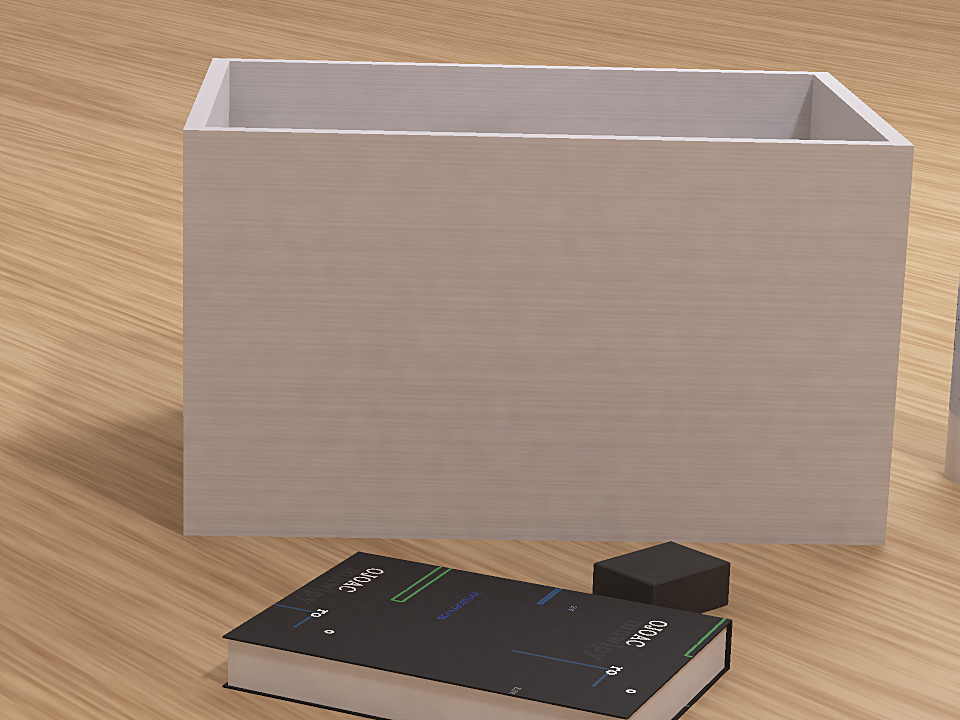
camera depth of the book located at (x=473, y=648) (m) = 1.15
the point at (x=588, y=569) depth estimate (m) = 1.34
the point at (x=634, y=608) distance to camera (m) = 1.21
